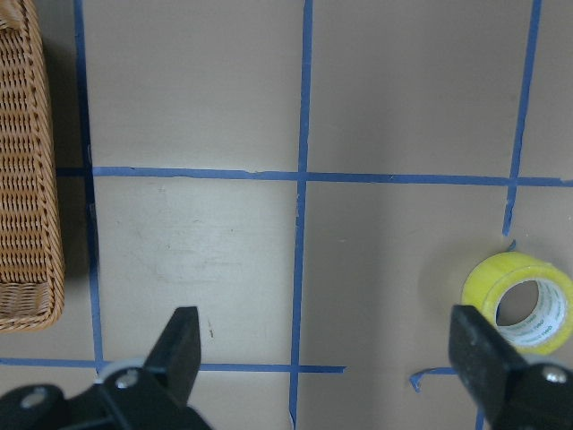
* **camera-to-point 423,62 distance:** 44.4 cm
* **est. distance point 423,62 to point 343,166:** 13.7 cm
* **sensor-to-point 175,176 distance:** 46.5 cm
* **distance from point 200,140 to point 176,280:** 16.5 cm
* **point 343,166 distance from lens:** 46.5 cm
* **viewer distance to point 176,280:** 48.9 cm
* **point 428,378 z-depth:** 52.0 cm
